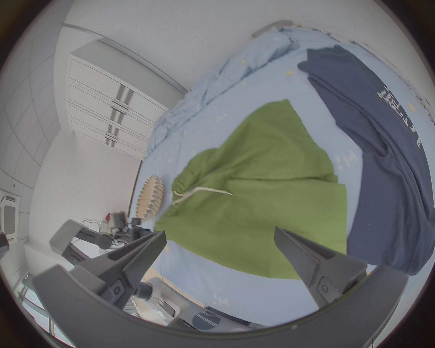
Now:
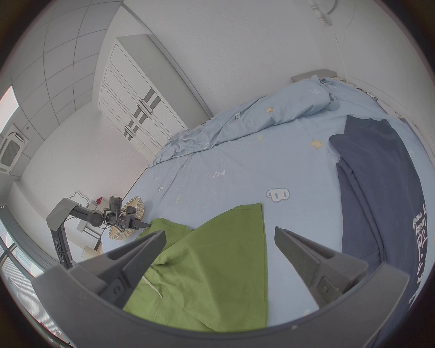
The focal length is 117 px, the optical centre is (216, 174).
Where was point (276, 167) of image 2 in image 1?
[266, 94]
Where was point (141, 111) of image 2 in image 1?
[117, 111]
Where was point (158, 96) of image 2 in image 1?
[129, 89]
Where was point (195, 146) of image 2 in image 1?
[187, 114]
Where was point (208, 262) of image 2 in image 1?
[251, 156]
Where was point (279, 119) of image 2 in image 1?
[254, 66]
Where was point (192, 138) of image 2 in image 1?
[181, 109]
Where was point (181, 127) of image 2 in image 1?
[162, 111]
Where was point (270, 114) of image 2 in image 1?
[246, 64]
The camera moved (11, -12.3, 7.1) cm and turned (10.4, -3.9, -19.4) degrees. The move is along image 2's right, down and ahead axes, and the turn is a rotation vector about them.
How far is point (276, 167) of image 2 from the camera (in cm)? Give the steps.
Same point in image 1: (266, 94)
Lens distortion: too large to triangulate
Estimated depth ~ 30.3 cm
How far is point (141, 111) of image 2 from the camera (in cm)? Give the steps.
Same point in image 1: (117, 111)
Lens distortion: too large to triangulate
Estimated depth ~ 130.5 cm
